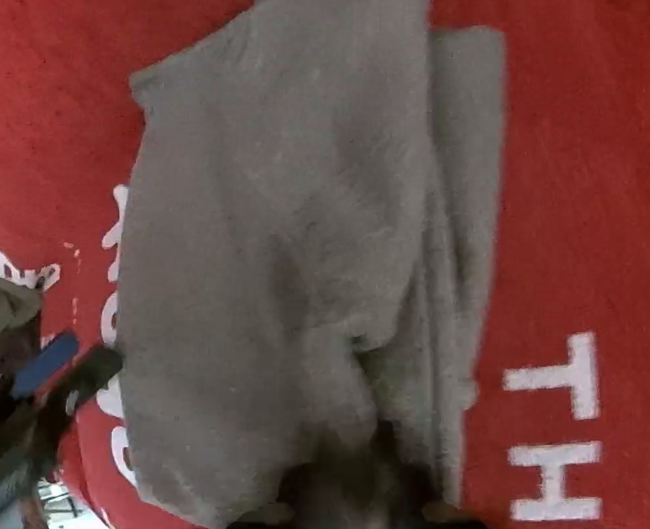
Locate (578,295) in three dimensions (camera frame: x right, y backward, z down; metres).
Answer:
(0.087, -0.120, 0.008)

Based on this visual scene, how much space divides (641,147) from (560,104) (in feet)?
0.116

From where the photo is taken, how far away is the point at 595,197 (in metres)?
0.119

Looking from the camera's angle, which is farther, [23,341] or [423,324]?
[23,341]

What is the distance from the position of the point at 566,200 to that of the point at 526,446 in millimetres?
91

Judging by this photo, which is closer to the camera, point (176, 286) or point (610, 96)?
point (610, 96)

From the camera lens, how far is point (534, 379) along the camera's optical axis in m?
0.125

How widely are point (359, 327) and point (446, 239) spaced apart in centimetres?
4.6

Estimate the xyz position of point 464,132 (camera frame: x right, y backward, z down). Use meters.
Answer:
(0.054, -0.150, -0.054)

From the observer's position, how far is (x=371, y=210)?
0.503ft

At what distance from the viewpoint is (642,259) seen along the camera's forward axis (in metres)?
0.107

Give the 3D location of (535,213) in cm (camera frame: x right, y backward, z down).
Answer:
(7.6, -13.3, -2.1)

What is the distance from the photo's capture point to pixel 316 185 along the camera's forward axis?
0.553 feet

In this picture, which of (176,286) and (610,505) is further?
(176,286)

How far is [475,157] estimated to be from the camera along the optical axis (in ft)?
0.480

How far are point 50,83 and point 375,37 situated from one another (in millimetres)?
243

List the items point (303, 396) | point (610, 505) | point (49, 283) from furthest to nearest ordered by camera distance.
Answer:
point (49, 283) → point (303, 396) → point (610, 505)

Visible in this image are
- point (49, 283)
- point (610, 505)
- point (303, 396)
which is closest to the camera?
point (610, 505)

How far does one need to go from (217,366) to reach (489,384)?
124 mm

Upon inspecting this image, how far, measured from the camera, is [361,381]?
0.489 feet

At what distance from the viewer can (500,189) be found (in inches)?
5.56

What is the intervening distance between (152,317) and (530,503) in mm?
208

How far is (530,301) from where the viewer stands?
0.130 metres
